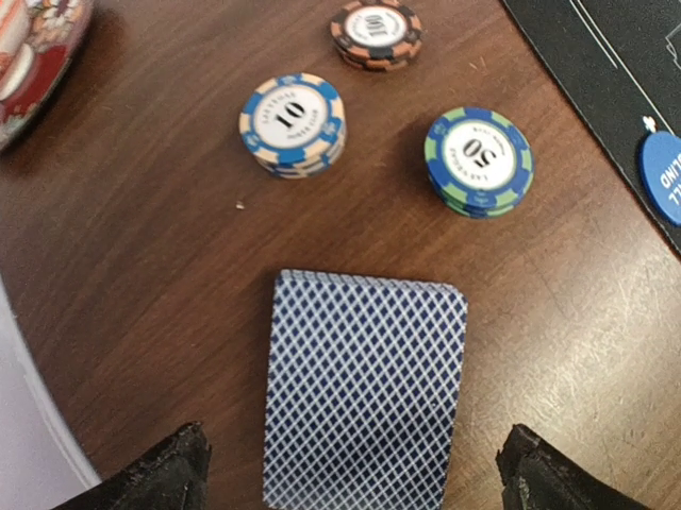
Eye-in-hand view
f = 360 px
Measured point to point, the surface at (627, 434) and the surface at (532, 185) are 120 mm apart.
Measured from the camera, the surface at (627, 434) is 114 mm away.
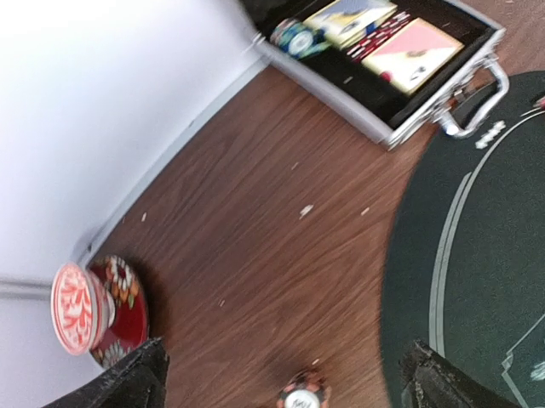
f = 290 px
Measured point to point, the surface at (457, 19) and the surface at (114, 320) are 565 mm apart.
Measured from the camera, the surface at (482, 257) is 203 mm away.
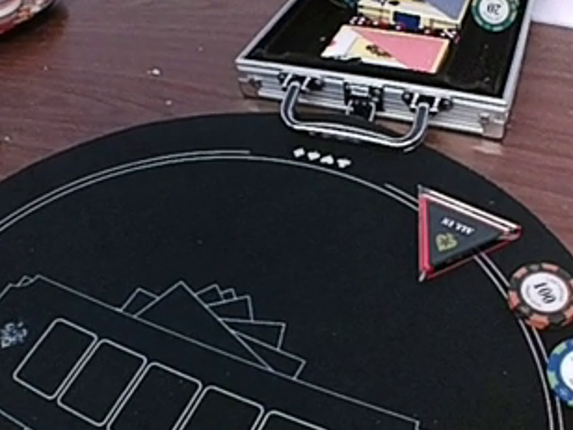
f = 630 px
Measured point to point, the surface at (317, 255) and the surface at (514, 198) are 130 mm apart.
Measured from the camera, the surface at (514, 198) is 376 mm away.
